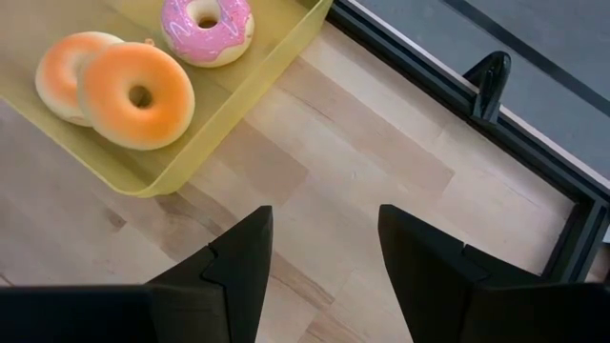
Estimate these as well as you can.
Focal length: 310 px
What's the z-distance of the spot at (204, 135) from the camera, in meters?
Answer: 0.230 meters
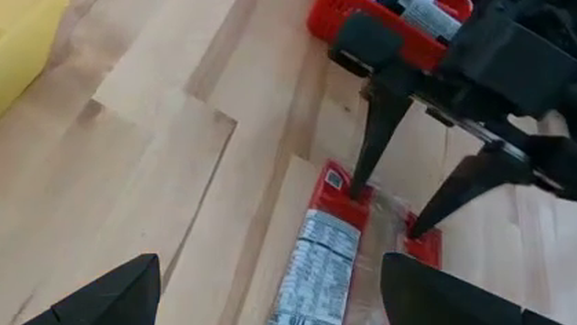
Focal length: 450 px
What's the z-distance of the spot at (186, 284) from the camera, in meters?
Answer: 0.229 meters
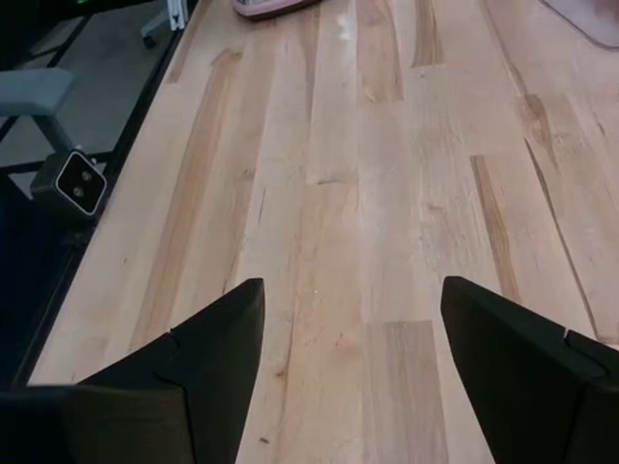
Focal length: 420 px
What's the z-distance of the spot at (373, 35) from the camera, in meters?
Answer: 0.457 meters
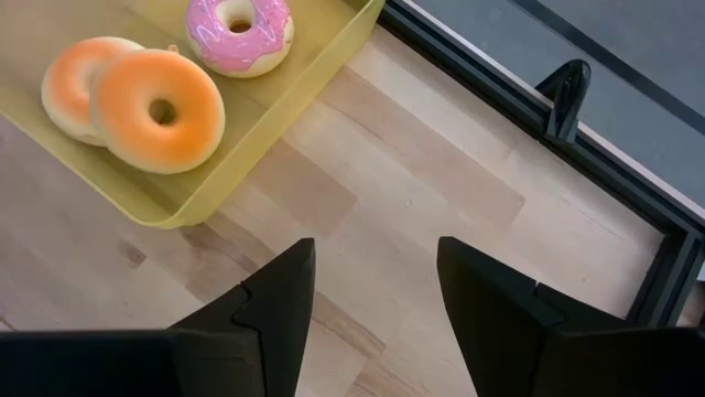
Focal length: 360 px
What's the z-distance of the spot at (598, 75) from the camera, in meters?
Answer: 1.440 meters
